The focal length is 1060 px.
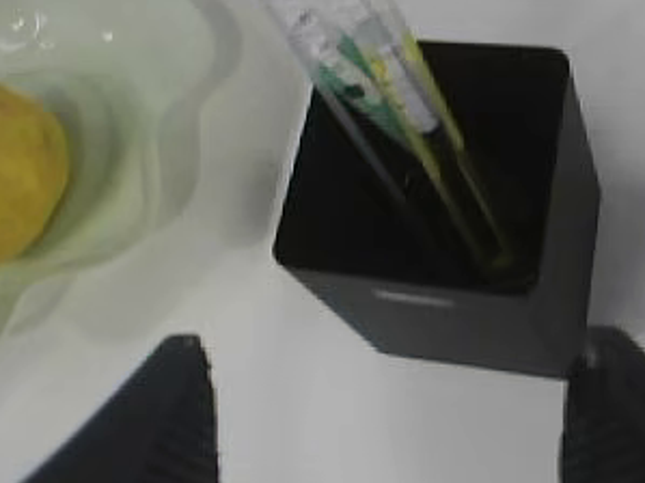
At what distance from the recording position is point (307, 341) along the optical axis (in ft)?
1.292

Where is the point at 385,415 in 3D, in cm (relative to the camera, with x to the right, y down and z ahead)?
(2.2, 6.0, 37.4)

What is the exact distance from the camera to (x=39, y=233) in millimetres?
436

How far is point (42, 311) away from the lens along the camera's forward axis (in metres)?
0.433

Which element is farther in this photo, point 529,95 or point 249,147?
point 249,147

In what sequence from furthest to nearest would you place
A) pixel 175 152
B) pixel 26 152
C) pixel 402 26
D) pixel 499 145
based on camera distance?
pixel 175 152, pixel 26 152, pixel 499 145, pixel 402 26

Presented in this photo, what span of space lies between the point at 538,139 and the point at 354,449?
13.2 centimetres

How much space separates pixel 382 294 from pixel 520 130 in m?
0.066

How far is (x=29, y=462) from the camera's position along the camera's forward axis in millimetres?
416

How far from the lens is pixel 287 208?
303 millimetres

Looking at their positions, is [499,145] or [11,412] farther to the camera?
[11,412]

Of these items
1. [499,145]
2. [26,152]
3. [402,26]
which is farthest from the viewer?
[26,152]

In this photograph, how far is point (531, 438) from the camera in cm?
35.4

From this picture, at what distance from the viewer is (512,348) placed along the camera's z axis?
1.065 feet

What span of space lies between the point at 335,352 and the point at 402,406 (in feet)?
0.106

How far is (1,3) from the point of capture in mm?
482

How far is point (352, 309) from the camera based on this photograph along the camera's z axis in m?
0.324

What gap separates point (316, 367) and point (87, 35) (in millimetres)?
191

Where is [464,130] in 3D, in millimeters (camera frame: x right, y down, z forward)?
(43, -34, 319)

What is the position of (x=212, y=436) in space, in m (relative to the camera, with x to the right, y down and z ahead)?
(-0.012, 0.021, 0.120)

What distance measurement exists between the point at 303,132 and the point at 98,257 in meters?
0.140

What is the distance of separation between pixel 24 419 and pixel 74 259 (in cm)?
6.2

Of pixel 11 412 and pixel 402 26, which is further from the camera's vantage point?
pixel 11 412
